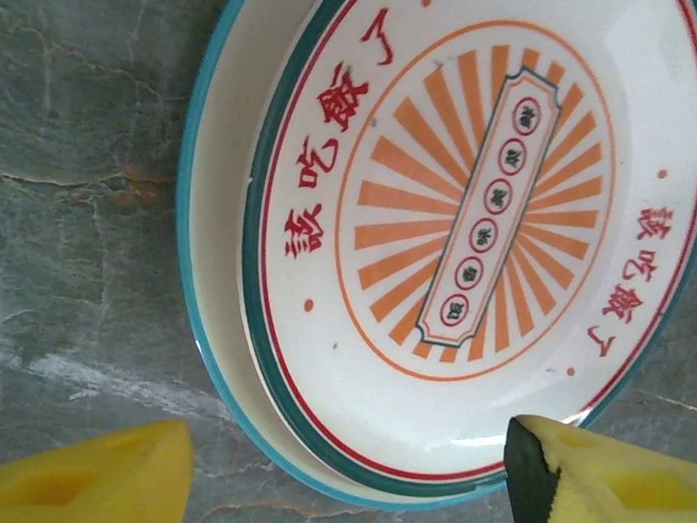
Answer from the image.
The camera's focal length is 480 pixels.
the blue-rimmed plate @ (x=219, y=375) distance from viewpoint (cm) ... 11.5
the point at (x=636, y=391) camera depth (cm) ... 25.1
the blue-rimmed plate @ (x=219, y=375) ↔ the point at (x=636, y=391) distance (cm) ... 23.1
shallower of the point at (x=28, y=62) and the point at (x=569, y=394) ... point at (x=28, y=62)
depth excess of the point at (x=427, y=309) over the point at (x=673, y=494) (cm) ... 8.2
